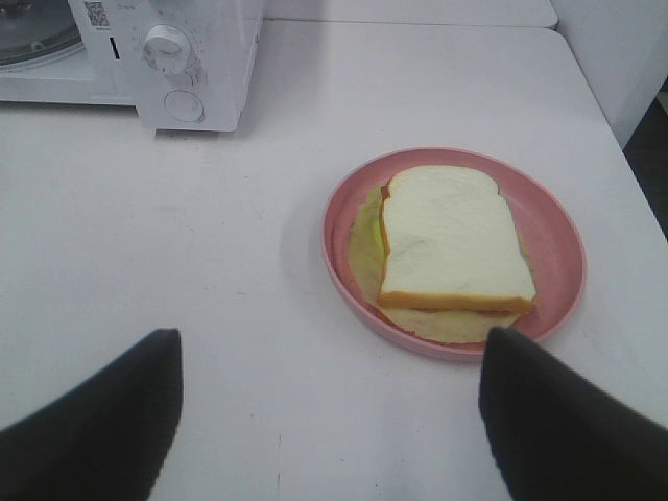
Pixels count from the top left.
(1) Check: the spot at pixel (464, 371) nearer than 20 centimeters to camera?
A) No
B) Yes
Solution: A) No
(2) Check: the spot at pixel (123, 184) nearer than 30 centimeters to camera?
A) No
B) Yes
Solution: A) No
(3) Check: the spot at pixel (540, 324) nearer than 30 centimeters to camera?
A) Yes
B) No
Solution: B) No
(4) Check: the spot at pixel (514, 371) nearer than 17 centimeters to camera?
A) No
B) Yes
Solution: B) Yes
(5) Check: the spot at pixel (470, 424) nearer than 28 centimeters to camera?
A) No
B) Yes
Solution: A) No
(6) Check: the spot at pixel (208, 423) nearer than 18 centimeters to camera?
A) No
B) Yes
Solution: A) No
